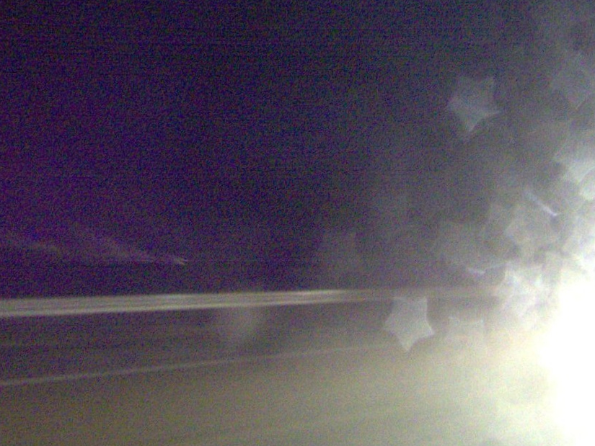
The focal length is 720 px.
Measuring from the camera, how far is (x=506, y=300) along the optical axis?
21.1 meters

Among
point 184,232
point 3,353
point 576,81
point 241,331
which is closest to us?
point 576,81

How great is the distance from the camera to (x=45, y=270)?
66.2ft

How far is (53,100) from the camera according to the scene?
30.7 m

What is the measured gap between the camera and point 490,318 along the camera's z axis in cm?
1779

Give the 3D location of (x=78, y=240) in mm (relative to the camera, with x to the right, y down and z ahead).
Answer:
(-6381, 502, 21228)

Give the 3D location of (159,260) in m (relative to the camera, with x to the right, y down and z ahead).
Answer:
(-4.33, 1.15, 22.66)

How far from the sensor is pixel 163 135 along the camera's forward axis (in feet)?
77.4

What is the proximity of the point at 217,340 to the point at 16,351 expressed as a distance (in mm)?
4085

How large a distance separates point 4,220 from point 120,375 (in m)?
11.2

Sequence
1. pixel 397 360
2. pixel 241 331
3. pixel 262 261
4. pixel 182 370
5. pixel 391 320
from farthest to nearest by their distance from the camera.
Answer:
pixel 262 261, pixel 391 320, pixel 241 331, pixel 397 360, pixel 182 370

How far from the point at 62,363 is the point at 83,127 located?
13039 mm

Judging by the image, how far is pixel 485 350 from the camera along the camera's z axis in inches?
451

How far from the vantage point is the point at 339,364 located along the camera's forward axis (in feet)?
32.8

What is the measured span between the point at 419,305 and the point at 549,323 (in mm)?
3928

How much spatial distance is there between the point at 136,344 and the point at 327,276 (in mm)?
13114

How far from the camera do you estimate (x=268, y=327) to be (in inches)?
610

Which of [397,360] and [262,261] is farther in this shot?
[262,261]

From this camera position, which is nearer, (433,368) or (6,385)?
(6,385)

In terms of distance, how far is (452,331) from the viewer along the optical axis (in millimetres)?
14366

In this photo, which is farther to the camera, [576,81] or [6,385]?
[6,385]

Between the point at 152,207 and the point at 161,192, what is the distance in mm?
2055

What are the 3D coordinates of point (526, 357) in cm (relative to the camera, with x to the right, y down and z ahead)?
(348, 196, 1066)
